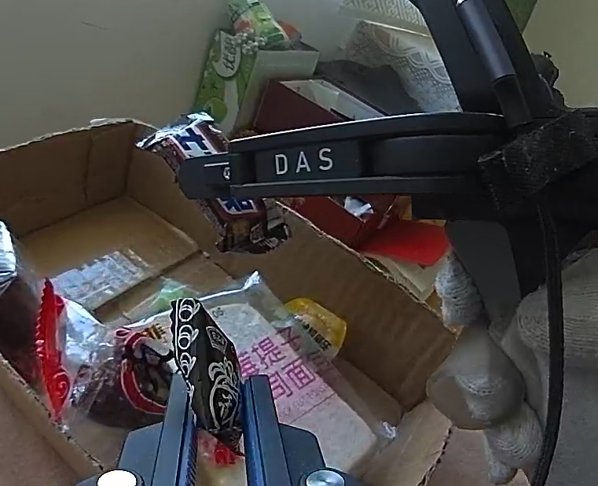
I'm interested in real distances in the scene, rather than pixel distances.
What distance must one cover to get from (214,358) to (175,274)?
0.615 ft

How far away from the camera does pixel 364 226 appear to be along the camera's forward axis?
0.78 metres

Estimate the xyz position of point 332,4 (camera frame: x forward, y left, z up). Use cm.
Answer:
(102.0, -9.4, 54.7)

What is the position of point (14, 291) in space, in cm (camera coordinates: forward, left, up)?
(17.4, 11.7, -1.9)

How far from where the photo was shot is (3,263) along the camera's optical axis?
0.17 metres

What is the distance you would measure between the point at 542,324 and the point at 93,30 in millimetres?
743

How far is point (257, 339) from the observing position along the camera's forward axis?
0.21 meters

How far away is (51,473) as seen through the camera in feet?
0.56

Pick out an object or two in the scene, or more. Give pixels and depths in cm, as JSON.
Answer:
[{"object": "cardboard box", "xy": [104, 160], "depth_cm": 29.6}]

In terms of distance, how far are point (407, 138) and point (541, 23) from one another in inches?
90.63

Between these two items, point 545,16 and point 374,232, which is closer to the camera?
point 374,232

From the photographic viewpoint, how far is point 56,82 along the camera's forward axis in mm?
661

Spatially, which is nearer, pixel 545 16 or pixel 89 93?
pixel 89 93

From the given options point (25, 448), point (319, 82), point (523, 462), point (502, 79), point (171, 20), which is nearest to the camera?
point (502, 79)

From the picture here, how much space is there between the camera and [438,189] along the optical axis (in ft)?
0.37

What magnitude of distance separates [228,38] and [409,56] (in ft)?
1.59

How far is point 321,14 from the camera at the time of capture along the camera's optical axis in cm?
101.8

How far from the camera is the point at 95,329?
0.494 feet
